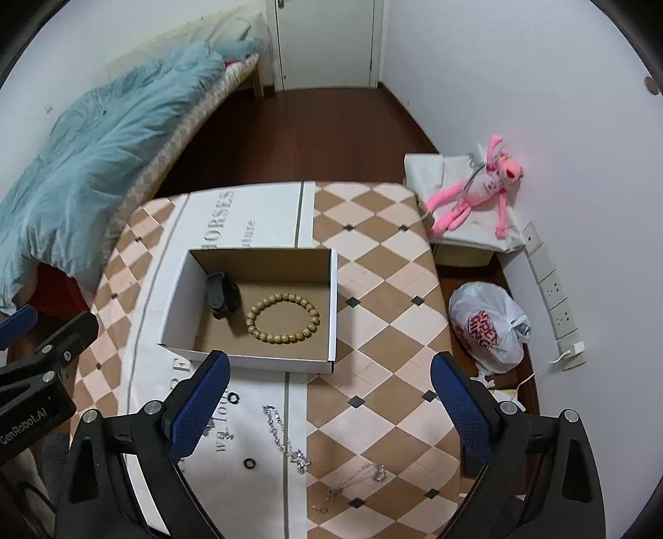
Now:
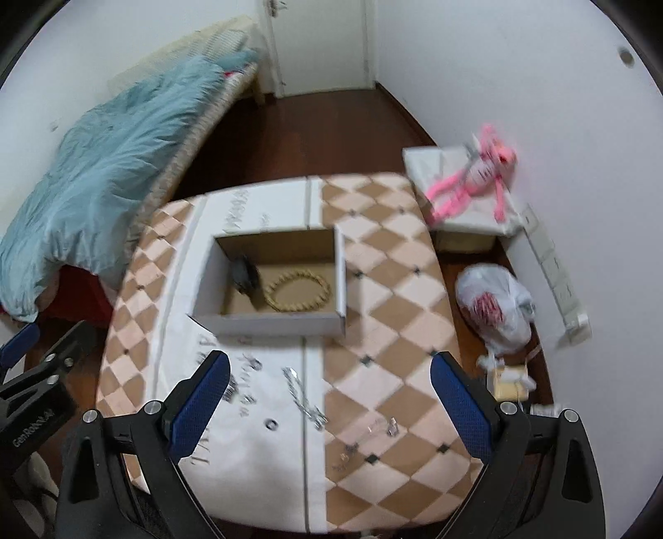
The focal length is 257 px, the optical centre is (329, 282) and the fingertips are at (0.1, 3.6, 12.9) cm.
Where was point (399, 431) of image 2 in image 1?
[387, 477]
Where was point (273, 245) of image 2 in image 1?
[257, 261]
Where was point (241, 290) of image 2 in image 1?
[216, 315]
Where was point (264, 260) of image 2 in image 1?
[247, 278]
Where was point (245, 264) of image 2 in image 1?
[222, 285]
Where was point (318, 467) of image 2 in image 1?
[300, 508]
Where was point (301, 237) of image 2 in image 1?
[290, 256]
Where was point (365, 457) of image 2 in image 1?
[349, 501]
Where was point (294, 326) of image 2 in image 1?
[277, 362]
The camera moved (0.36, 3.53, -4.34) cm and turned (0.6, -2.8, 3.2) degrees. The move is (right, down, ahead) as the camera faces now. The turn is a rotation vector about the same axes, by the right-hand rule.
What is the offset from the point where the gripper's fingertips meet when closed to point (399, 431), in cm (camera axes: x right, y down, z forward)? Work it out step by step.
Same point in image 1: (387, 477)
Lens distortion: too large to triangulate
Depth by eye: about 24.4 cm
Right of the camera: about 7.8 cm
Down from the camera: about 16.8 cm
From the fingertips = (right, down, depth) - fingertips = (7.8, 16.8, 24.4) - (0.1, 3.6, 12.9) = (7.7, 13.2, 11.5) cm
Would the fingertips close on that exact spot? no
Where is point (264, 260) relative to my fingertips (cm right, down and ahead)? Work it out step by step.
Same point in image 1: (247, 278)
Lens distortion: small
With the camera's turn undone = (247, 278) rotated by (-0.6, 2.8, -3.2) degrees = (261, 285)
Parallax in y = 285 - 260 = 25 px
Pixels from centre = 285 - 282 = 3 px
Depth = (focal length * move down - pixels from centre * move ahead) / parallax = (257 * 3.53 - 3 * (-4.34)) / 25 = (907.21 - (-13.02)) / 25 = 920.23 / 25 = 36.8 cm
Right of the camera: about -9.6 cm
Down from the camera: about -3.2 cm
From the fingertips = (right, down, depth) - fingertips = (-9.6, -3.2, 36.8) - (0.1, 3.6, 12.9) = (-9.7, -6.8, 23.9) cm
Would the fingertips close on that exact spot? no
